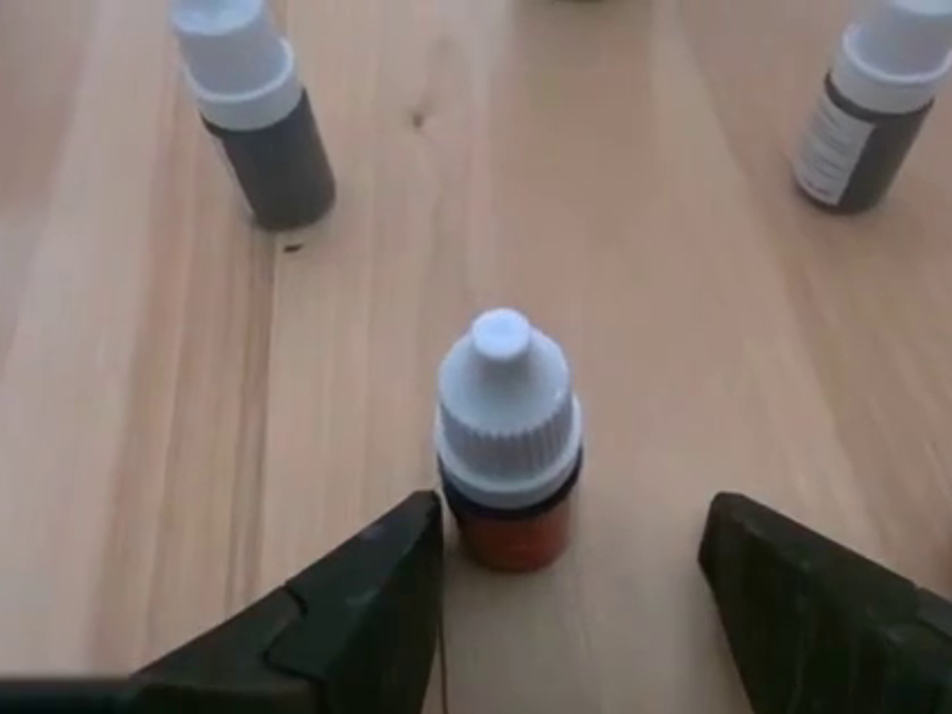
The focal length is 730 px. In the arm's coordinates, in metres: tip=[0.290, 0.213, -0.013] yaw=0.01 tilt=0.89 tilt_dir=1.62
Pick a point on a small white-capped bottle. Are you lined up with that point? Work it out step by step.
Small white-capped bottle: at (507, 453)
Spot straight below the gripper: (592, 528)
Offset right in the image ~ -0.011 m
Offset up in the image ~ -0.004 m
Image right, in the arm's axes = (cos(yaw), sin(yaw)) = (cos(0.01), sin(0.01)) = (1.000, 0.010)
Image up, in the arm's axes = (-sin(yaw), cos(yaw)) = (-0.010, 1.000)
Move = offset right * image right + offset up * image up = -0.011 * (1.000, 0.010) + (-0.004) * (-0.010, 1.000) = (-0.011, -0.004) m
Target = tip + move = (0.290, 0.213) + (-0.011, -0.004) = (0.279, 0.209) m
Length of the move = sqrt((-0.011)**2 + (-0.004)**2) = 0.012 m
Lined up (within 0.02 m)? 0.012 < 0.02, so yes
